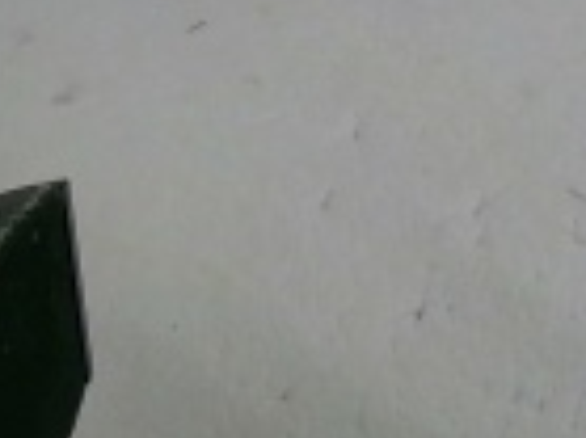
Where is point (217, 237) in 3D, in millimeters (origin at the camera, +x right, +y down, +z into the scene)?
(-13, 3, 159)

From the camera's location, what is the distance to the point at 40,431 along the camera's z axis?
0.312ft

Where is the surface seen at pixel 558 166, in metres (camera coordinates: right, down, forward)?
(0.052, -0.010, 0.176)

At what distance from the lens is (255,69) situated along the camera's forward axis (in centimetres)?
18.7

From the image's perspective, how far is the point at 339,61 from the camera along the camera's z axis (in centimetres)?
19.0

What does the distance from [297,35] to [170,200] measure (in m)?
0.051

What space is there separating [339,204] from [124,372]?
1.96 inches

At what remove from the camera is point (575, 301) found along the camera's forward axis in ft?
0.510

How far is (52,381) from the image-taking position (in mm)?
99

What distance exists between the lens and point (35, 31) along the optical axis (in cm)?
19.0

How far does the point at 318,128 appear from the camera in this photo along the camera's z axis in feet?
0.583

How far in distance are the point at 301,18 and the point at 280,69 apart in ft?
0.055

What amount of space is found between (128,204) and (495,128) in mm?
73

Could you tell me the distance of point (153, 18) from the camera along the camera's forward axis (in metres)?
0.195

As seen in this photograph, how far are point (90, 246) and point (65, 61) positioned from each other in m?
0.047

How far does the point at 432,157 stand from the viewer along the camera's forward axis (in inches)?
6.89

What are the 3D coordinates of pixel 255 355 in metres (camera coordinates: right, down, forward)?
(-0.006, 0.022, 0.145)
